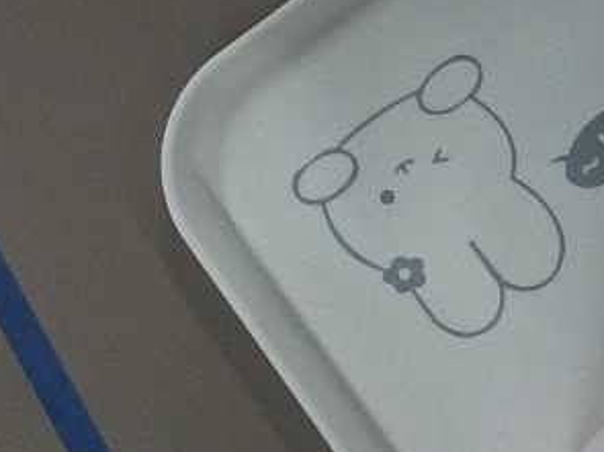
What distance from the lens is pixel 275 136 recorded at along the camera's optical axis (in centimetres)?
25.5

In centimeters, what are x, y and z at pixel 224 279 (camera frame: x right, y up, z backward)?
(-2.0, -1.3, -24.3)

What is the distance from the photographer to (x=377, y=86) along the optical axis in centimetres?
25.3

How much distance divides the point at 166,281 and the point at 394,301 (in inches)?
2.40

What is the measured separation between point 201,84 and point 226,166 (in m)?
0.02

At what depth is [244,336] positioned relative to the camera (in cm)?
25.5

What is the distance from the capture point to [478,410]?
0.812 ft

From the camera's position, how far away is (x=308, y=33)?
0.830ft

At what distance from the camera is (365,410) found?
250 millimetres

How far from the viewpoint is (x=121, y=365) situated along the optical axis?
0.845 ft

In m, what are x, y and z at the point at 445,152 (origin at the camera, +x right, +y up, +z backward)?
(0.038, 0.020, -0.251)

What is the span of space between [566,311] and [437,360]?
0.117ft

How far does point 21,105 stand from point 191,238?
6.4cm

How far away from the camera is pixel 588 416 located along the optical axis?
245mm

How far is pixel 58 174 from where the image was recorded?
0.26 meters

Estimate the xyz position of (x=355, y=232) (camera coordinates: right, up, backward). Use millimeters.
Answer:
(14, -2, -252)

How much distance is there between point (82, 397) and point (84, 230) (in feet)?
0.15

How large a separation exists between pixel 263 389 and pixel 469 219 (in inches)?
2.77
